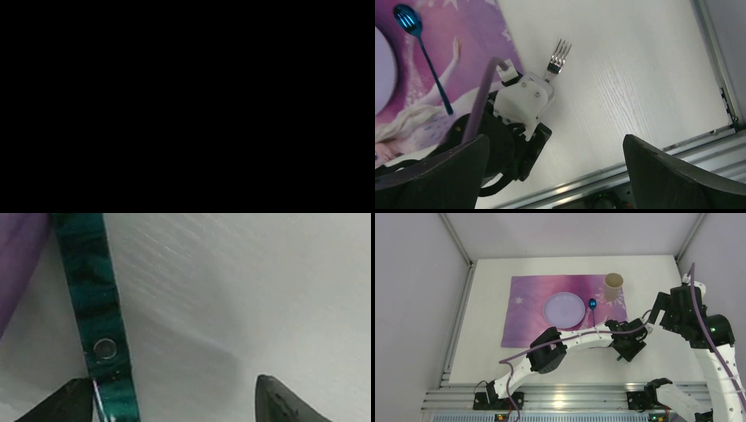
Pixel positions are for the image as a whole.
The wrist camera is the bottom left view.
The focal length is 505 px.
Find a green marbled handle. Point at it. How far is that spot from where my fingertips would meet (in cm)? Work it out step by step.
Where the fingertips would meet: at (173, 389), depth ~ 14.9 cm
Green marbled handle: at (93, 298), depth ~ 13.2 cm
Ahead = object depth - fingertip depth = 13.2 - 14.9 = -1.7 cm
Right of the fingertips ~ -2.1 cm
Down from the fingertips ~ -2.6 cm
Distance = sqrt(ahead**2 + right**2 + down**2) = sqrt((-1.7)**2 + (-2.1)**2 + (-2.6)**2) = 3.7 cm
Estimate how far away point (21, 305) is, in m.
0.133
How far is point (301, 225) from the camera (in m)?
0.141
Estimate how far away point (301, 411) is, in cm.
11.5
